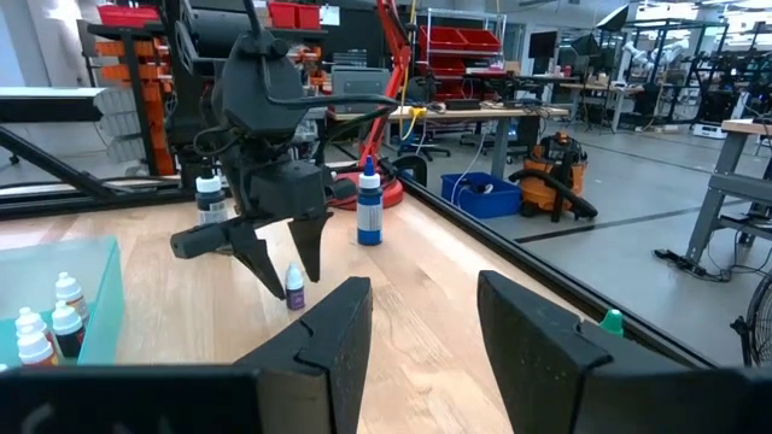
If the white cap at (68, 323) were pulled directly toward the small bottle at (370, 192), would it move to the right or left in the image?
1. left 2. right

2. right

If a tool sweeps the white cap at (68, 323) leftward in the camera image, does the white cap at (68, 323) get closer to the small bottle at (370, 192)?
1. yes 2. no

2. no

Say the round cap at (68, 288) is blown leftward. Does it drift toward the middle or the edge of the image?
1. the edge 2. the middle

1. the edge

If this photo were flipped left to right, which half would the round cap at (68, 288) appear in, right or left?
1. left 2. right

2. right

Turn the image upside down: which of the small bottle at (370, 192) or the round cap at (68, 288) would now appear higher?
1. the small bottle 2. the round cap

2. the round cap

